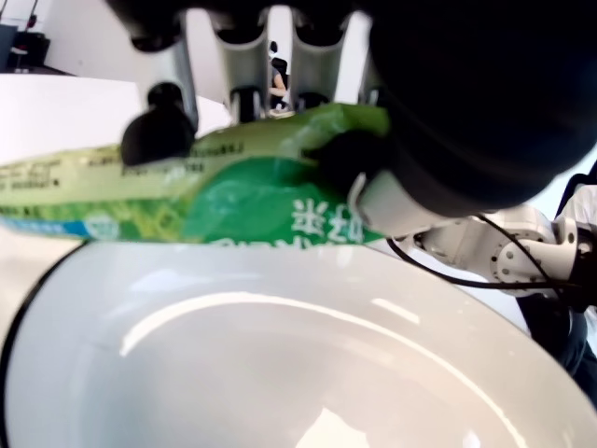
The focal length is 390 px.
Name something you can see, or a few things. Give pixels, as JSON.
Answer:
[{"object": "green plastic toothpaste tube", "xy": [233, 182]}]

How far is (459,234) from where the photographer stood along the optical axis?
25.2cm

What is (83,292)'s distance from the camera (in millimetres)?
84

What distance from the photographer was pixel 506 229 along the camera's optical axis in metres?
0.234

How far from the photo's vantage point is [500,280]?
244 mm

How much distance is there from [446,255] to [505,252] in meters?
0.045

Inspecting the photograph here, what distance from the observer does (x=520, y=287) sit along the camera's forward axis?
0.234 m

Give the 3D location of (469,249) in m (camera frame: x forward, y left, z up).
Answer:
(0.250, -0.120, -0.017)

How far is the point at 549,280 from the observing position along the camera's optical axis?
0.225 metres

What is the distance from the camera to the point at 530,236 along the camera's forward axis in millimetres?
229

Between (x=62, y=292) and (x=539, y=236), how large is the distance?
26.9 cm

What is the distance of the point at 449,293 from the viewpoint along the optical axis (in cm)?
17.4

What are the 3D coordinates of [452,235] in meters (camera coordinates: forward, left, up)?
(0.255, -0.108, -0.007)

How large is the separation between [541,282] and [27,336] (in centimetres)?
28.2
